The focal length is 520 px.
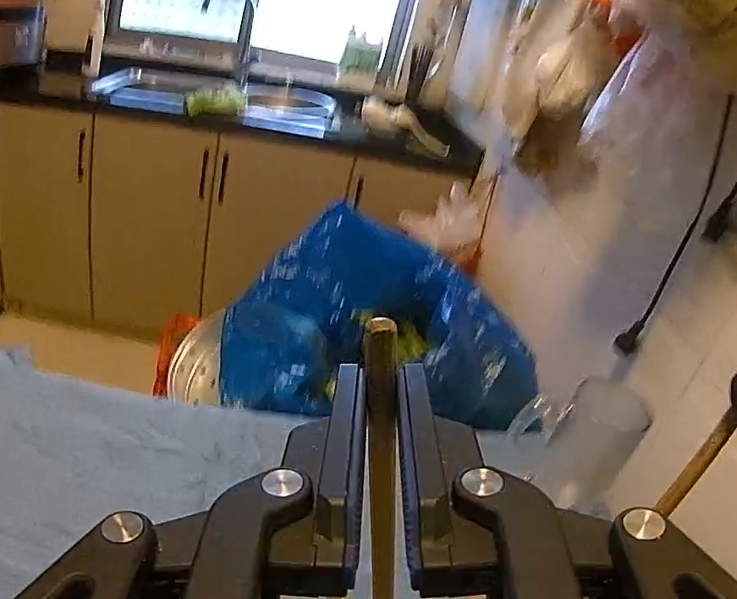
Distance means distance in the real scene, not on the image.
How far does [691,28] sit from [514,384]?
1.751 feet

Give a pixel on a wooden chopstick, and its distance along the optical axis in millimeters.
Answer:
[382,494], 125 millimeters

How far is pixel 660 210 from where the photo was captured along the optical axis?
580 mm

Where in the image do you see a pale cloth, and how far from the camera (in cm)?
[47,486], 37.3 cm

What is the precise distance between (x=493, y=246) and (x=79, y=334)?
1301mm

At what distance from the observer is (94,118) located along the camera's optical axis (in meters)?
1.20

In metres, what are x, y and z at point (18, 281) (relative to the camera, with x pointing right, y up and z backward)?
(-1.162, 0.030, -1.446)

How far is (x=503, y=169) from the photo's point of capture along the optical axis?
1211mm

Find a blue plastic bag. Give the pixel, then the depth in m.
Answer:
[352, 308], 0.805 m

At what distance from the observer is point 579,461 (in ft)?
1.42

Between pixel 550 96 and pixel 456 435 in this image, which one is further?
pixel 550 96

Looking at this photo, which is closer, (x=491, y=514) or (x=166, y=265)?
(x=491, y=514)

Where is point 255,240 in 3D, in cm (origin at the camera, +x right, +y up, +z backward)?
(-31.8, 16.2, -143.1)

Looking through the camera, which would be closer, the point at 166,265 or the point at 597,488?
the point at 597,488

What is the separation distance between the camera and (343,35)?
1.75 m

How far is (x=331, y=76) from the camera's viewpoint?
70.06 inches

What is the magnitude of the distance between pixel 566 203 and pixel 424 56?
3.223ft

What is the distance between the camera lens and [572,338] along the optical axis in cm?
84.1

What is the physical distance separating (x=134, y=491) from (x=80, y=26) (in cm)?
179.7

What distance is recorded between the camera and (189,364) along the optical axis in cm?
84.1
